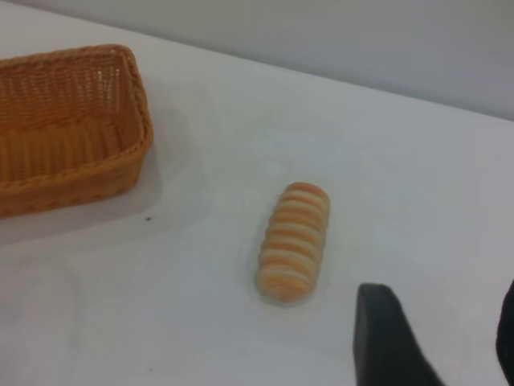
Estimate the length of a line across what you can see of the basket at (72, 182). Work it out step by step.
True span ≈ 18.6 cm
Edge pixels: (58, 51), (81, 204)
Span in the image = √((81 - 58)² + (204 - 51)²) = 155 px
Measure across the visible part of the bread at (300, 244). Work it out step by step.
True span ≈ 6.5 cm
Edge pixels: (263, 238), (323, 248)
Span in the image = √((323 - 263)² + (248 - 238)²) = 61 px
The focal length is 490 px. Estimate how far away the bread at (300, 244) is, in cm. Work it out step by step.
Depth = focal length · true span / span in the image = 490 · 6.5 / 61 = 52.2 cm
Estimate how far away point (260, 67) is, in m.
0.755
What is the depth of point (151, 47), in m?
0.770
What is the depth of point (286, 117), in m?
0.688
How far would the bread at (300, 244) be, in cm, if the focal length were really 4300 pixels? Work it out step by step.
Depth = focal length · true span / span in the image = 4300 · 6.5 / 61 = 458.2 cm
